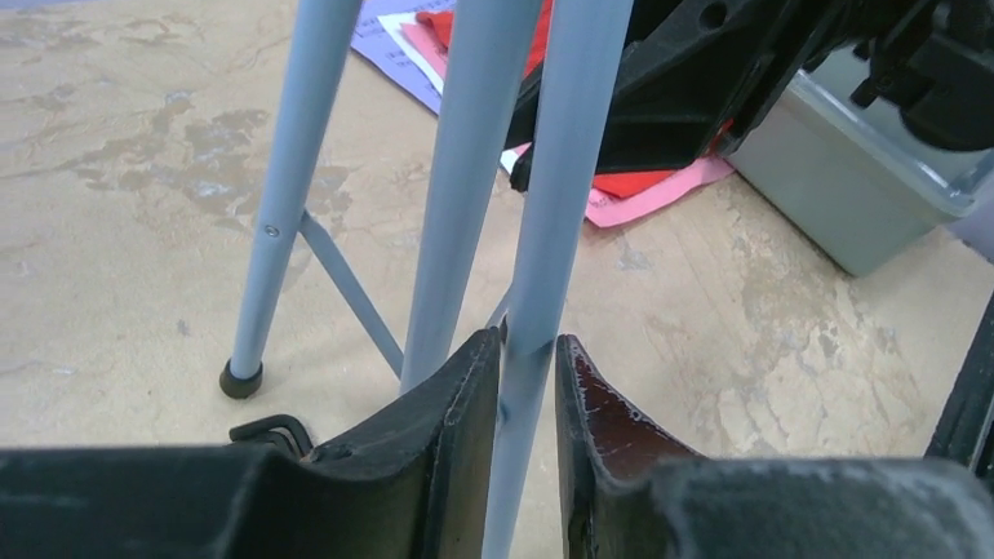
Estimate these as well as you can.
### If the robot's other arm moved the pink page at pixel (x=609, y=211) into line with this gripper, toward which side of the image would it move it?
Left

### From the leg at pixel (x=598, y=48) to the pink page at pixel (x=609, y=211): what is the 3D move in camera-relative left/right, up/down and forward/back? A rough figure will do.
Right by 0.04 m, down by 0.01 m and forward by 0.35 m

